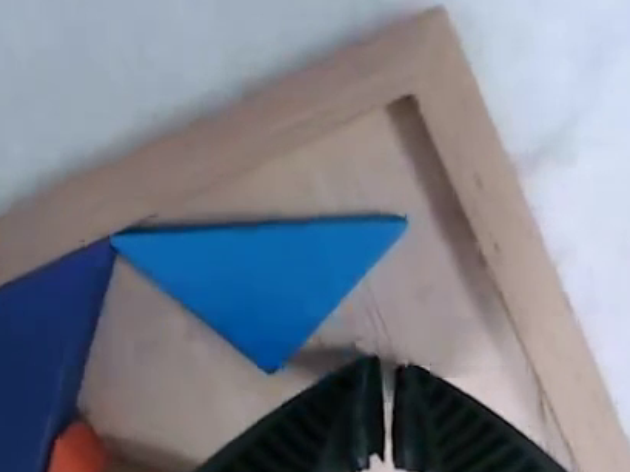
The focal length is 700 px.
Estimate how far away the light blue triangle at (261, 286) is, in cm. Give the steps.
Physical size ≈ 2.8 cm
Edge pixels: (258, 221), (267, 372)
Size in the image = √((267 - 258)² + (372 - 221)²) = 151 px
Depth = focal length × physical size / size in the image = 700 × 2.8 / 151 = 13.0 cm
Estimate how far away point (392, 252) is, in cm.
12.7
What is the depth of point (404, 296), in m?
0.130
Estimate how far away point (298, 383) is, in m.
0.135
